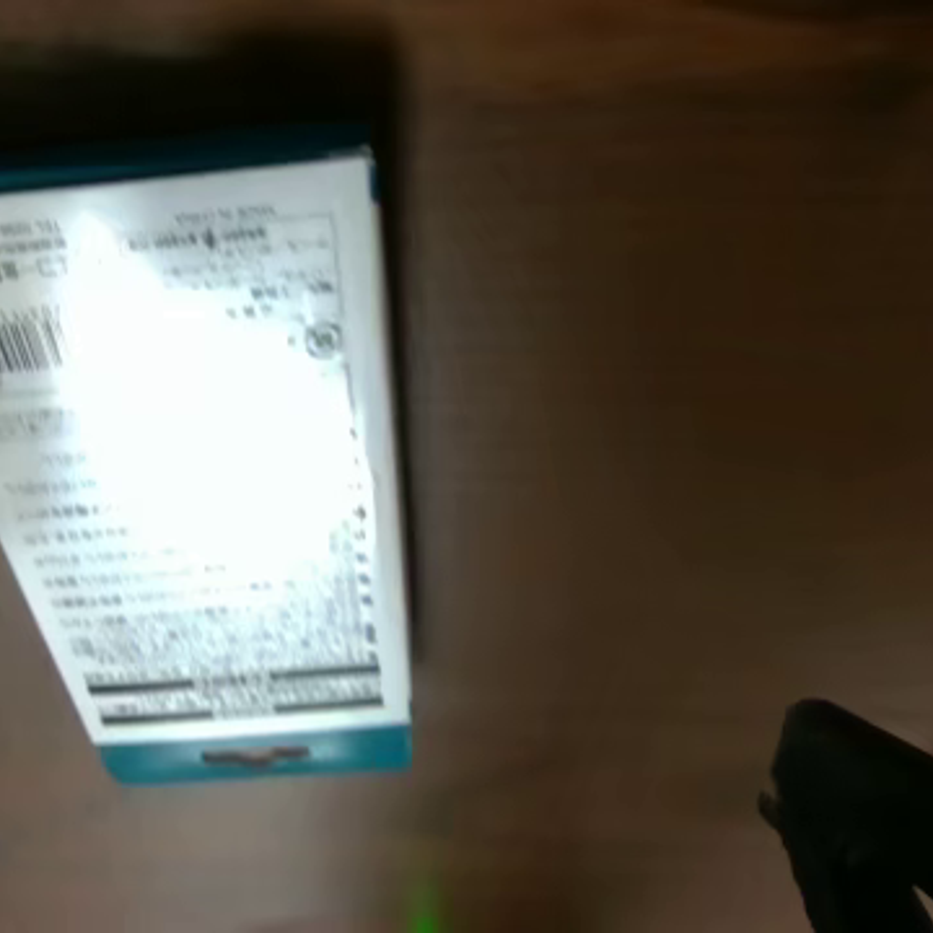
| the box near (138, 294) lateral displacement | 3.5 cm left |
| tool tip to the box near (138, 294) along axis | 5.5 cm |
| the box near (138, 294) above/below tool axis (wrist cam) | 4.1 cm up |
